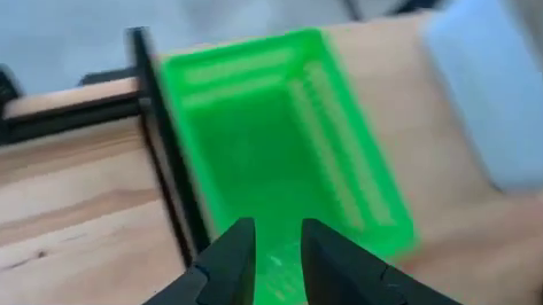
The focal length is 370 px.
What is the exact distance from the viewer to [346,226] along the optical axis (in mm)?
281

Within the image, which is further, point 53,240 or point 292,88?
point 53,240

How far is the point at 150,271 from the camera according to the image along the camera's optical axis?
361mm

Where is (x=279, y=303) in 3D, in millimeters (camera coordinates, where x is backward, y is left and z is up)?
(-203, -4, -84)

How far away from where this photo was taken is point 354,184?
27.4cm

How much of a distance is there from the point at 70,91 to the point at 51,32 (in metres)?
1.146

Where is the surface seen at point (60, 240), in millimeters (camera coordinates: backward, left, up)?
(-343, 204, -85)

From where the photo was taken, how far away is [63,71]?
50.55 inches

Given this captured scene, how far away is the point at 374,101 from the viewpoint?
32.5cm

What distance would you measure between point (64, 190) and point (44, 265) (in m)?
0.073

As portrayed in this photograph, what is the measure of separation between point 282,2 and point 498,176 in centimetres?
151.0

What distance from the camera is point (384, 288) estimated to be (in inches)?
2.57

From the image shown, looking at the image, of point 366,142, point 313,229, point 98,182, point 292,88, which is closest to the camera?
point 313,229

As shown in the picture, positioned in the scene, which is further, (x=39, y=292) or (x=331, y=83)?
(x=39, y=292)

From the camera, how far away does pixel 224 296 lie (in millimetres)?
60

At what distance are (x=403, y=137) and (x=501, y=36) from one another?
105mm

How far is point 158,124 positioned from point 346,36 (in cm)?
18.9

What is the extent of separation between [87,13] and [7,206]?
126.5 centimetres

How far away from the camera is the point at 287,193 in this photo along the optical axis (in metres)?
0.277

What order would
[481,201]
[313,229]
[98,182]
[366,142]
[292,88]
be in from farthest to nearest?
[98,182], [481,201], [292,88], [366,142], [313,229]

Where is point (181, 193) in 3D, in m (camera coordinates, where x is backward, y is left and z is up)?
(-0.222, 0.055, -0.025)

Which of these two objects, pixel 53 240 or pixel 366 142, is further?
pixel 53 240

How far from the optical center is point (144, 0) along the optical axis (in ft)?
4.783
